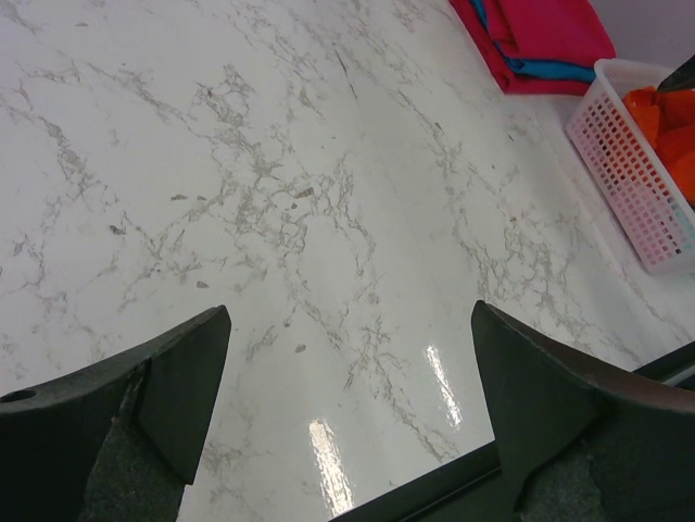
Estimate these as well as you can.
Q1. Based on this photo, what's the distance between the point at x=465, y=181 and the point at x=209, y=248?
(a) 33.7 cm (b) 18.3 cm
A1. (a) 33.7 cm

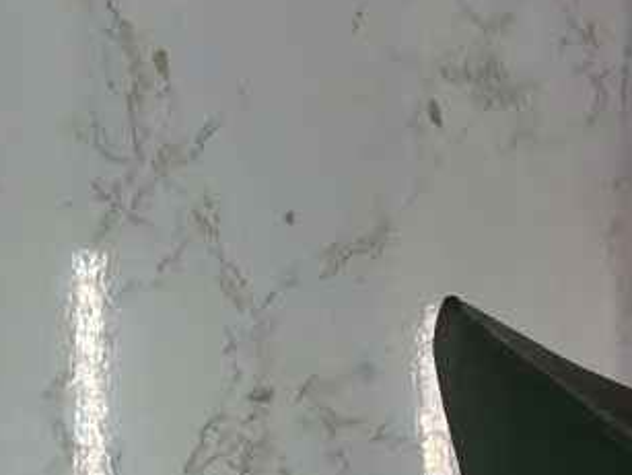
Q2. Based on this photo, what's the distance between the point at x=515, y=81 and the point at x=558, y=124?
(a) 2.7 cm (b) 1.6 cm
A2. (a) 2.7 cm

